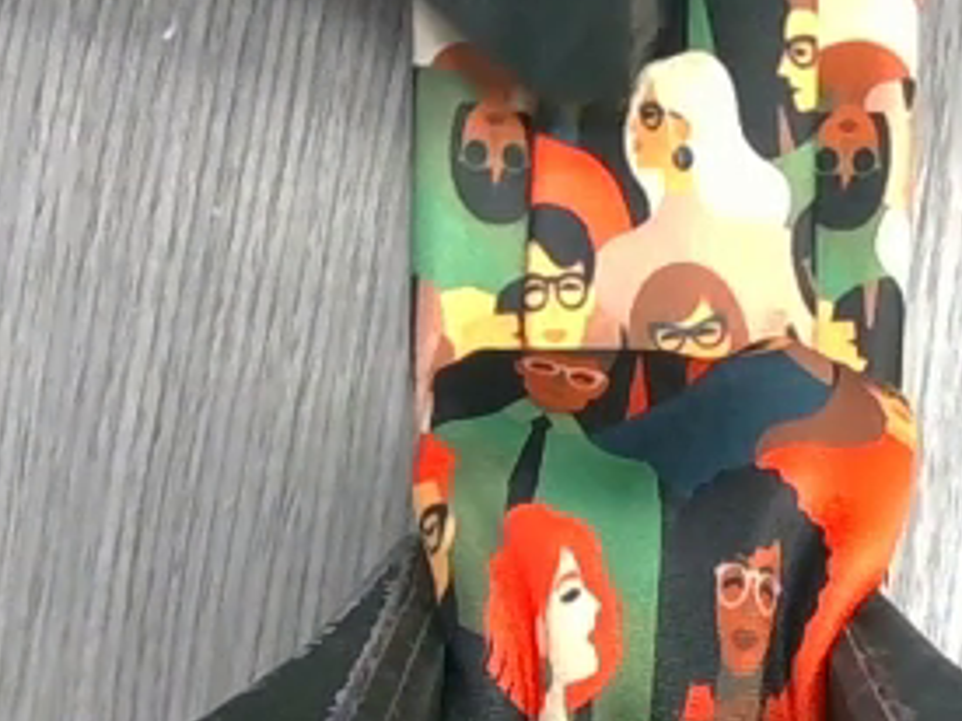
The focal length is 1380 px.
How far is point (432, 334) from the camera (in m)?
0.148
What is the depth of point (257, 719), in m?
0.095
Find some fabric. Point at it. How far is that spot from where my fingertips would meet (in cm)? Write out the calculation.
Where the fingertips would meet: pixel (630, 582), depth ~ 14.9 cm
Fabric: pixel (662, 484), depth ~ 11.9 cm
Forward = object depth - fingertip depth = 11.9 - 14.9 = -3.0 cm
Right of the fingertips ~ 0.4 cm
Down from the fingertips ~ -1.2 cm
Total distance = sqrt(forward**2 + right**2 + down**2) = sqrt((-3.0)**2 + 0.4**2 + (-1.2)**2) = 3.3 cm
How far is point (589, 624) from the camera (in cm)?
11.4
